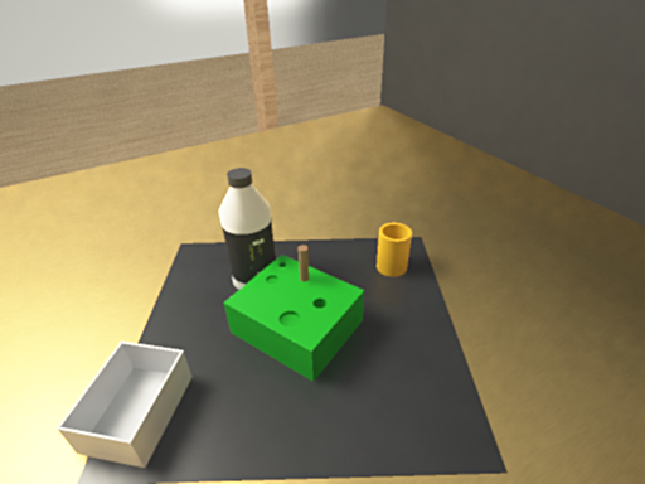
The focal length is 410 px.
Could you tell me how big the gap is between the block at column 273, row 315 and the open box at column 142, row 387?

~7 cm

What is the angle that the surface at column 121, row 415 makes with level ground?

~0 deg

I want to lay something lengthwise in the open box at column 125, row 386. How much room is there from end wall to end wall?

~10 cm

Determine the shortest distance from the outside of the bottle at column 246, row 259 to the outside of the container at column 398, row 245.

~15 cm

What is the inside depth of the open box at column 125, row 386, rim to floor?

~4 cm

